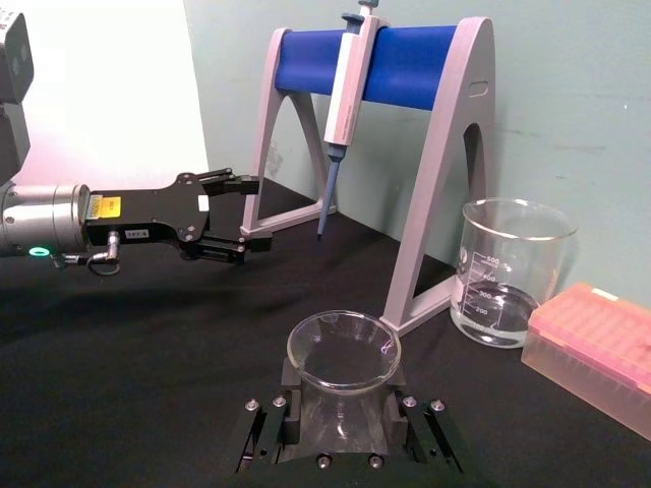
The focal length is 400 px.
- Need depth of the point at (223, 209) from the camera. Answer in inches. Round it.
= 27
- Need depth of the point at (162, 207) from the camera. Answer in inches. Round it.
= 13
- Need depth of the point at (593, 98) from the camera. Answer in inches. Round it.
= 13
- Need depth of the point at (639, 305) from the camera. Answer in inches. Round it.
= 14
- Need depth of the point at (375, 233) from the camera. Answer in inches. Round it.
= 23
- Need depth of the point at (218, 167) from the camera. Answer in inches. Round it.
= 40
